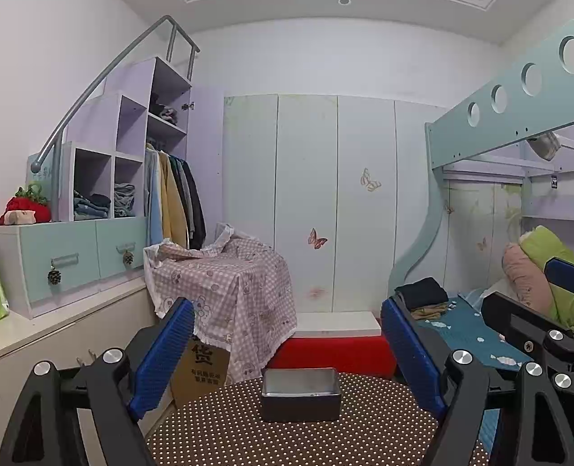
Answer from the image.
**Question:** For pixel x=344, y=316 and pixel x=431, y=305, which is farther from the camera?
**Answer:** pixel x=344, y=316

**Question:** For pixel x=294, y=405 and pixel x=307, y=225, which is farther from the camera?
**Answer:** pixel x=307, y=225

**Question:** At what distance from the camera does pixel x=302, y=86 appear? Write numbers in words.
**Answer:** six feet

